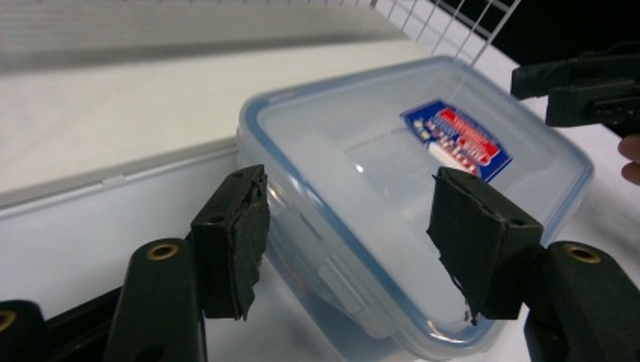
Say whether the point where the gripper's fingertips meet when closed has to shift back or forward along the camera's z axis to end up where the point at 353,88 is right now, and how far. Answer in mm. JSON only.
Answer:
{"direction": "forward", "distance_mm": 52}

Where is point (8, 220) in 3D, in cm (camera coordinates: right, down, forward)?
(-13.4, 1.7, 14.0)

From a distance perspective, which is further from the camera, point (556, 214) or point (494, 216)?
point (556, 214)

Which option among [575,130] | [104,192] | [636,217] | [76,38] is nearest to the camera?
[104,192]

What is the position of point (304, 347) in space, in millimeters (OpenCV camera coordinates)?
(-7, 74, 145)

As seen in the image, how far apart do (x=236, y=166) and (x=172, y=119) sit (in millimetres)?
44

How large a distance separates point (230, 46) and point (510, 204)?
234mm

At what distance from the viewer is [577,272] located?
0.061 metres

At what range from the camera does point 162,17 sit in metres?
0.246

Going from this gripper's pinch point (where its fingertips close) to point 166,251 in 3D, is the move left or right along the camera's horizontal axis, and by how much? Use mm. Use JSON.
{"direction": "left", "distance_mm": 42}

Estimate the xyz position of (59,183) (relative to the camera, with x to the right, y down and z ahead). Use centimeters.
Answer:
(-11.7, 0.1, 14.6)

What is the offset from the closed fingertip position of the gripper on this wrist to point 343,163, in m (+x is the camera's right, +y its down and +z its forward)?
(-0.001, -0.009, 0.015)

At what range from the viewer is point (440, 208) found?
0.094m

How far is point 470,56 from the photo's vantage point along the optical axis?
0.452 meters

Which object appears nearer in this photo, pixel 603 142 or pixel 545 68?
pixel 545 68

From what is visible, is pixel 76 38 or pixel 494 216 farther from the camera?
pixel 76 38

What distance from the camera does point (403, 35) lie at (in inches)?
14.79

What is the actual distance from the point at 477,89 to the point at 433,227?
0.491 ft

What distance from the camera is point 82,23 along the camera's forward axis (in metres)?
0.212

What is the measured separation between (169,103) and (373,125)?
0.406 ft

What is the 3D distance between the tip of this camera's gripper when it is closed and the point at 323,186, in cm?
1.0

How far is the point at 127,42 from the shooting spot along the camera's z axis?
0.703ft

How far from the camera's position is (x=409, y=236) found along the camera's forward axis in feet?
0.376

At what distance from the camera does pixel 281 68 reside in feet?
0.833

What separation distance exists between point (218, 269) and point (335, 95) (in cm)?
10.6

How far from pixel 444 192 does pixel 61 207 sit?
165mm

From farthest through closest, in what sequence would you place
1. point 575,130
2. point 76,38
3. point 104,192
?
1. point 575,130
2. point 76,38
3. point 104,192
